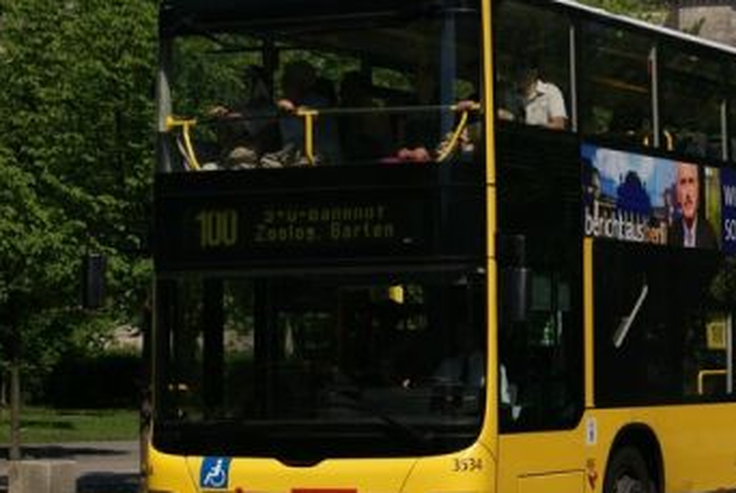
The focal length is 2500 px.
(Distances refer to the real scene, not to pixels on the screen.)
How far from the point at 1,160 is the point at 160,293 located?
13.2 metres

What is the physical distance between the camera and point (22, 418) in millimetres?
64951

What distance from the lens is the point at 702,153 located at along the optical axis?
21349 millimetres

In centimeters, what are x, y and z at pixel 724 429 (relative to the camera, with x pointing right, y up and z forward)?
(306, -157, 2137)

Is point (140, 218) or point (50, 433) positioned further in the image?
point (50, 433)

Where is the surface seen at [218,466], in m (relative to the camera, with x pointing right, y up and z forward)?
(-1.09, -1.60, 18.25)

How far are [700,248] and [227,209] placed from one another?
4.69m

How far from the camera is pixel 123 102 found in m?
30.2

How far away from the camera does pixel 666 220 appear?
67.4 ft

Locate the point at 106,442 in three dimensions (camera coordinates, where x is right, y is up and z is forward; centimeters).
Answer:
(-540, -405, 5198)

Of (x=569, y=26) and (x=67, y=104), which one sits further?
(x=67, y=104)

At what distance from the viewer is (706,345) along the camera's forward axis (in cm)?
2112

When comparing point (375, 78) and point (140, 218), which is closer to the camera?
point (375, 78)

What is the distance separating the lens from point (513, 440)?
17.9 meters

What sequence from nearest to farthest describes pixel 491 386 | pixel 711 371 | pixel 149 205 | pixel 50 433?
pixel 491 386 → pixel 711 371 → pixel 149 205 → pixel 50 433

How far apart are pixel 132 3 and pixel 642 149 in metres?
11.6

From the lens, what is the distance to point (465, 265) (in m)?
17.6

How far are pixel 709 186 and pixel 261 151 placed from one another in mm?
4692

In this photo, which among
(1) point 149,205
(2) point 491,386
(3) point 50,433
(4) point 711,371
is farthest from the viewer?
(3) point 50,433

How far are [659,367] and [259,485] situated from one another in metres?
3.89

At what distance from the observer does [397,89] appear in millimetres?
18058

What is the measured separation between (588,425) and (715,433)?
2.53 meters

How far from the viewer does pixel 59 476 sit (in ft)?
90.3
